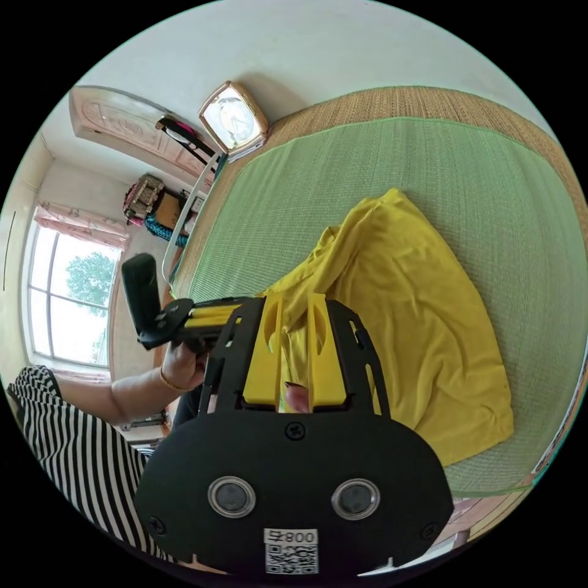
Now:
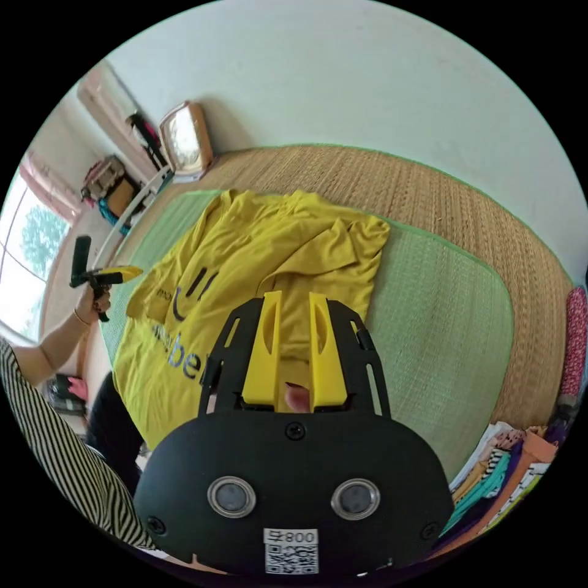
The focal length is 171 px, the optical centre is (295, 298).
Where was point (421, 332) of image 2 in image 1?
out of view
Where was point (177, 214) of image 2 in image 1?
[257, 172]
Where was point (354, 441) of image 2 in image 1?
on the gripper
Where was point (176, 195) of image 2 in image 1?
[241, 167]
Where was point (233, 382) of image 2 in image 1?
on the gripper
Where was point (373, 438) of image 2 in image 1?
on the gripper
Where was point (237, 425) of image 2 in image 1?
on the gripper
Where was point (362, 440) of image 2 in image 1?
on the gripper
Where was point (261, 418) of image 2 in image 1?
on the gripper
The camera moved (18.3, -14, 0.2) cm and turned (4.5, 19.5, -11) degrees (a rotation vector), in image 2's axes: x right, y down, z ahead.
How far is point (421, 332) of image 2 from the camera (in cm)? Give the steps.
Same point in image 1: out of view, so can't triangulate
Depth ≈ 19.2 cm
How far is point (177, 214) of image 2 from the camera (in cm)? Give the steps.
Same point in image 1: (257, 172)
Lens distortion: too large to triangulate
Depth ≈ 45.0 cm
